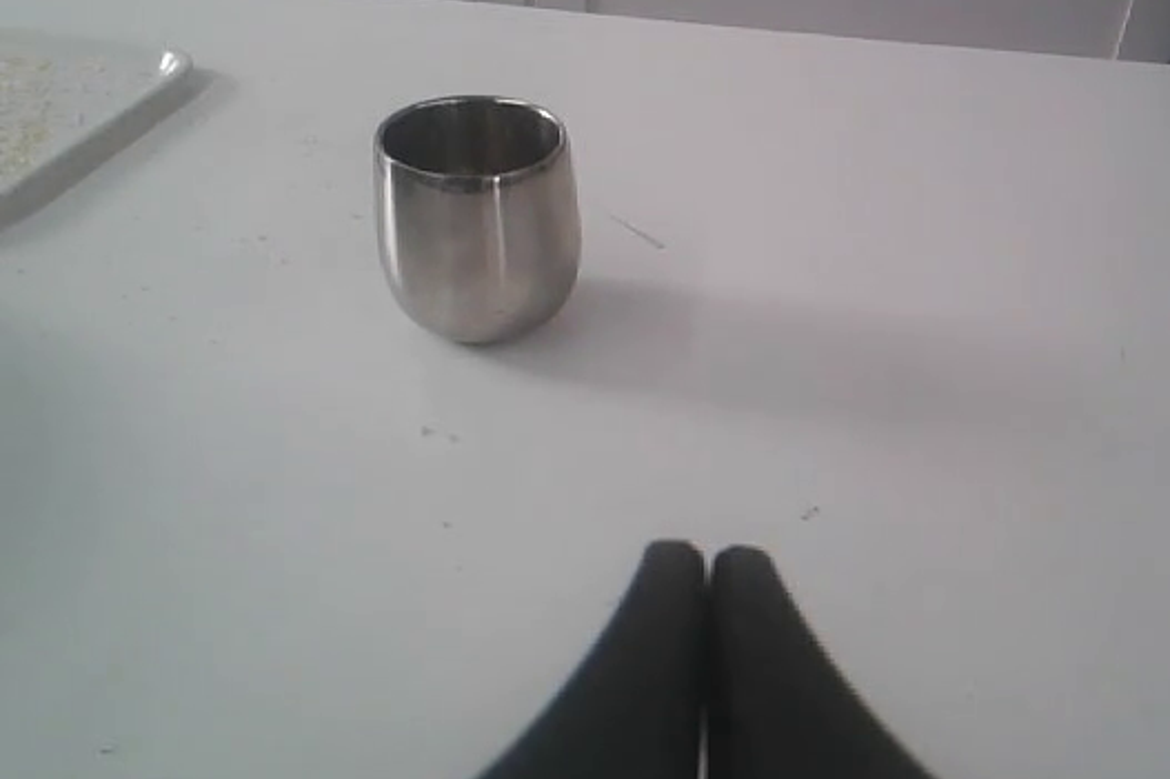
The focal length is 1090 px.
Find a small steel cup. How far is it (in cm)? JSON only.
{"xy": [478, 220], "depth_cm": 36.9}
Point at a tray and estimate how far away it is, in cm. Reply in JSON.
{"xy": [89, 103], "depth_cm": 55.9}
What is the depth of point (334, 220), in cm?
48.5
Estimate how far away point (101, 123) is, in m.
0.531
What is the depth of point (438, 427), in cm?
39.2
